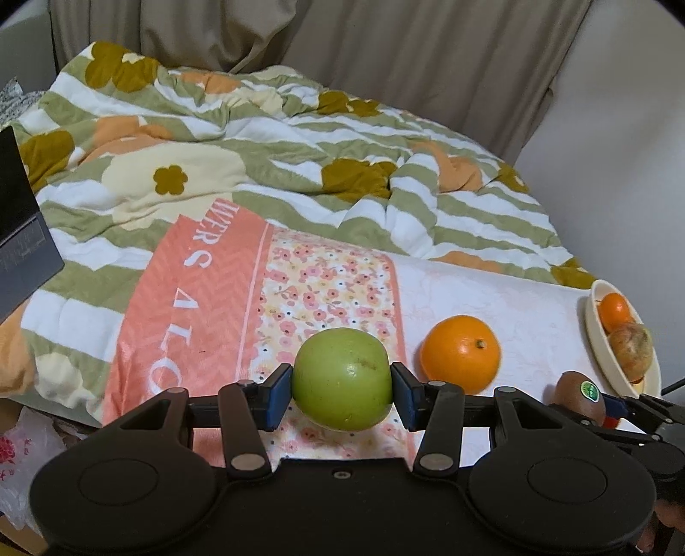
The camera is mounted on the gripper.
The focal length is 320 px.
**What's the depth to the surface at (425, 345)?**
Approx. 8 inches.

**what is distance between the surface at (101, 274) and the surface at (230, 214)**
Approx. 11 inches.

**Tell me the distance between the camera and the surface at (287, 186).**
Approx. 23 inches.

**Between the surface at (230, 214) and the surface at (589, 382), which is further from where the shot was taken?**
The surface at (230, 214).

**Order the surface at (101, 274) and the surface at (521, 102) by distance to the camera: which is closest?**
The surface at (101, 274).

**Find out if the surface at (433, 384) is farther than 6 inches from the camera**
No.

